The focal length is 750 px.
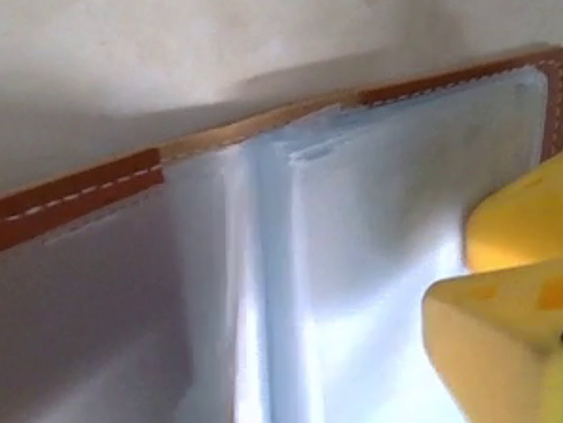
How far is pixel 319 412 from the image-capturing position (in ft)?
0.48

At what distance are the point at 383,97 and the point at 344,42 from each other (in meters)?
0.01

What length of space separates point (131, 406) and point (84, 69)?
0.191 feet

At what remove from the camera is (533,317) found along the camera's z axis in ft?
0.35

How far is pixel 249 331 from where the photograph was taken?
139 mm

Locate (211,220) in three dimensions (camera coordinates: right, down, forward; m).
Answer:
(-0.012, 0.002, 0.128)

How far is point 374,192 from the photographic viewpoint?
140 mm

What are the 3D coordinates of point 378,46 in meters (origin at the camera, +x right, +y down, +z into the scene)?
(0.017, -0.029, 0.140)

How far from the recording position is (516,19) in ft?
0.52

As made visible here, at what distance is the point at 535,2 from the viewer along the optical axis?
160mm

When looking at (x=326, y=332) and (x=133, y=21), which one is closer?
(x=133, y=21)

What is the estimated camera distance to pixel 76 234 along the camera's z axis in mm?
115

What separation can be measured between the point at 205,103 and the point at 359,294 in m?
0.05

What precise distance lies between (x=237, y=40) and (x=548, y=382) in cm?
7.0

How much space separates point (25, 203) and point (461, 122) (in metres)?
0.08

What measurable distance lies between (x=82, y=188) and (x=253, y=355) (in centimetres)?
4.9

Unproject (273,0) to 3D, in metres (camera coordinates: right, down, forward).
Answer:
(-0.001, -0.034, 0.125)

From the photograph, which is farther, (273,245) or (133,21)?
(273,245)

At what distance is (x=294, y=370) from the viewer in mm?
142

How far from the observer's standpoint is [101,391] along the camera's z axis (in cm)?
12.4
